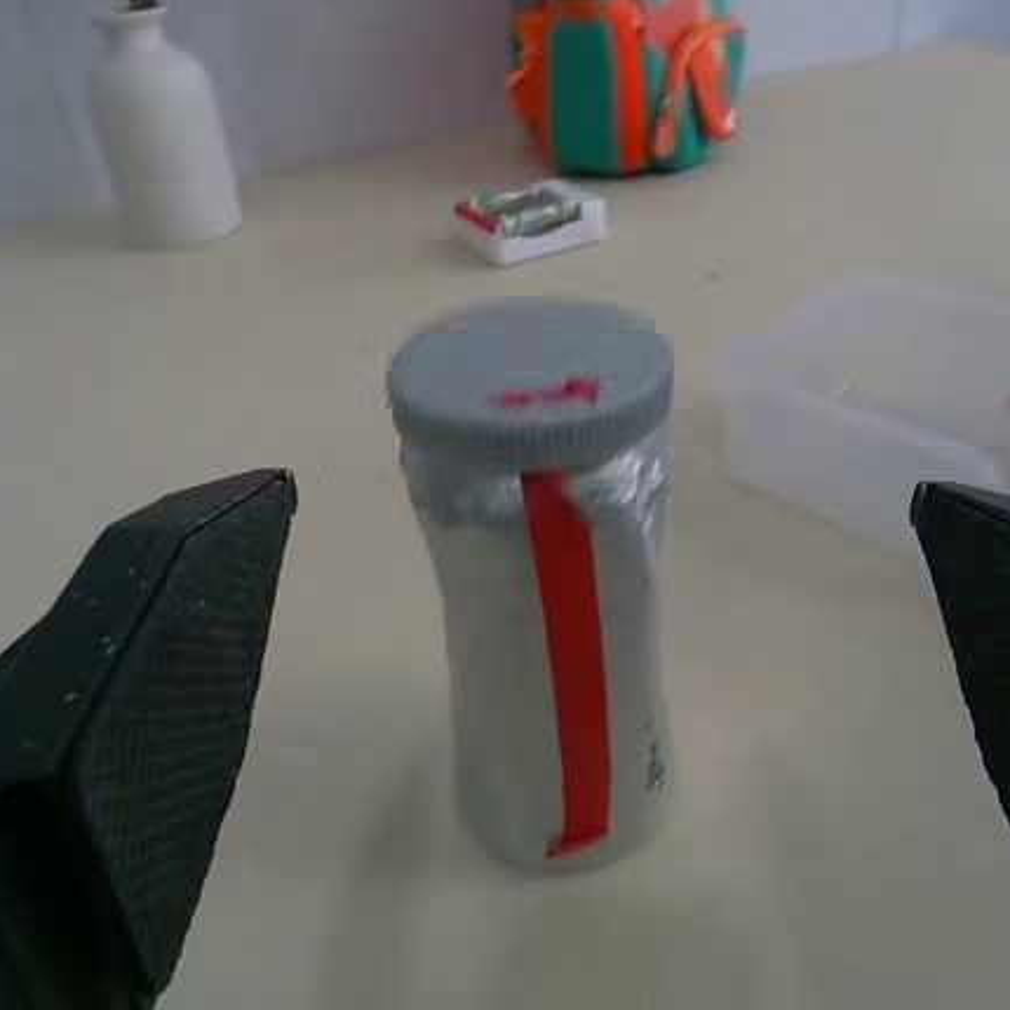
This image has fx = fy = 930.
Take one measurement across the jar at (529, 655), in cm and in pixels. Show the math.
Real size ≈ 12.5 cm
Edge pixels: (529, 299), (529, 870)
Apparent size = 870 - 299 = 571 px
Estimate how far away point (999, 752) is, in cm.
8.5
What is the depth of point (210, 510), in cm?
8.2
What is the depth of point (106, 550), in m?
0.075
